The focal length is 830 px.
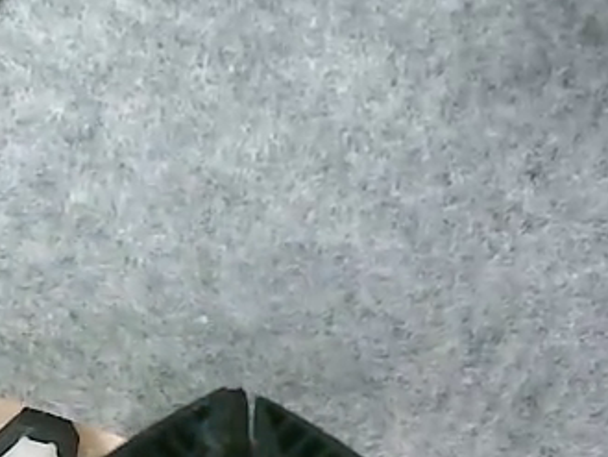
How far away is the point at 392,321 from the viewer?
0.690ft

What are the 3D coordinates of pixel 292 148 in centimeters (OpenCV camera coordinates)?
(-0.3, -1.8, 19.2)

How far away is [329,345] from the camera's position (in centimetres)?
21.4

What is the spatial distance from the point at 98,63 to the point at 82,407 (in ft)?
0.31

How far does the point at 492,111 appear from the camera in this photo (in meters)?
0.19

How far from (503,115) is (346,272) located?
2.07 inches

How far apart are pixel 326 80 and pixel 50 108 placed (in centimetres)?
6.3

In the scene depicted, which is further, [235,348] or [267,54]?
[235,348]

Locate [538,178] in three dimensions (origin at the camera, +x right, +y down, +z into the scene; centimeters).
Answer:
(5.4, -1.1, 19.2)

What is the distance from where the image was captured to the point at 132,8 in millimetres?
181

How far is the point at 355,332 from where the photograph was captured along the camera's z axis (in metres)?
0.21

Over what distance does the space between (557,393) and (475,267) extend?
0.04 m

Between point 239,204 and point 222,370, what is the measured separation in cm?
4.8

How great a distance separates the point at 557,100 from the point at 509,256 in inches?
1.53

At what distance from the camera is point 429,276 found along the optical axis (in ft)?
0.67

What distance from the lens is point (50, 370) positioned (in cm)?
22.2

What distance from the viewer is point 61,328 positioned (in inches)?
8.55

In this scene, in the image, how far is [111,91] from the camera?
0.19 metres

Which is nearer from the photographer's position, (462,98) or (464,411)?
(462,98)

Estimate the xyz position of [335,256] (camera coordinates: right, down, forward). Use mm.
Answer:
(8, 7, 203)

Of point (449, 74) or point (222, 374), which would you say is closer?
point (449, 74)
